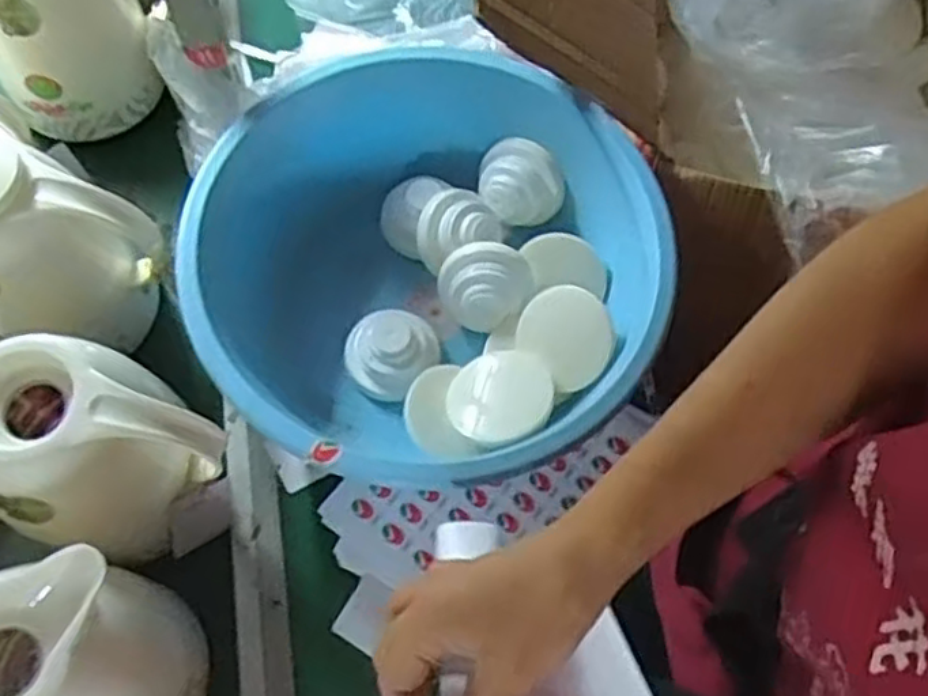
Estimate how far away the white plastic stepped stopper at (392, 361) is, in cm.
72.7
